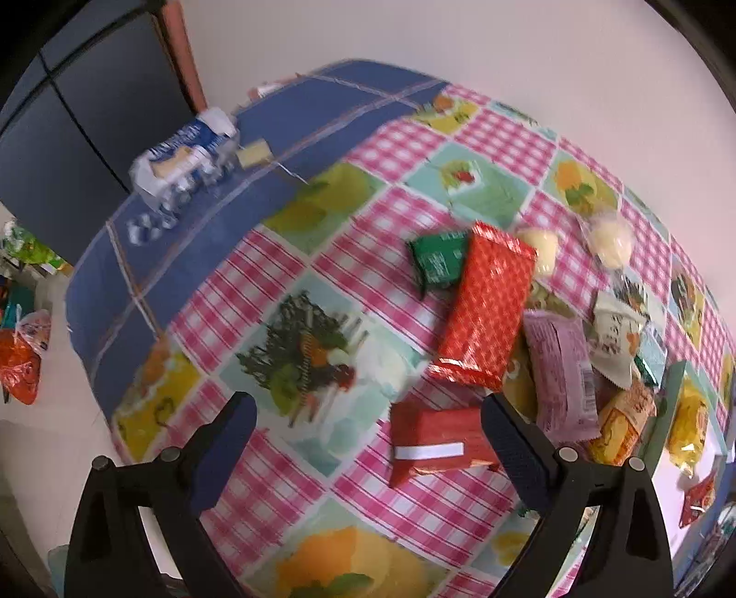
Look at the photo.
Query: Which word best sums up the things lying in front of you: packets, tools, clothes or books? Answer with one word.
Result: Packets
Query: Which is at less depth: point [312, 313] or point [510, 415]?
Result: point [510, 415]
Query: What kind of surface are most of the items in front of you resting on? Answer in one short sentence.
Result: They are on a table covered with a patterned cloth that has pink checks and pictures of fruit and vegetables.
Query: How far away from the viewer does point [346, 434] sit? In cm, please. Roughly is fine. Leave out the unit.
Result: 18
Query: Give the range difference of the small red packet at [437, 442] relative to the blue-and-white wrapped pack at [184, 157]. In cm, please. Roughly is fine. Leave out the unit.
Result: -10
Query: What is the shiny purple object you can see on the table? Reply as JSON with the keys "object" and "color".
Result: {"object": "wrapped packet", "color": "purple"}
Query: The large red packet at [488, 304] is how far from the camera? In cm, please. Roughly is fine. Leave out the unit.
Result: 19
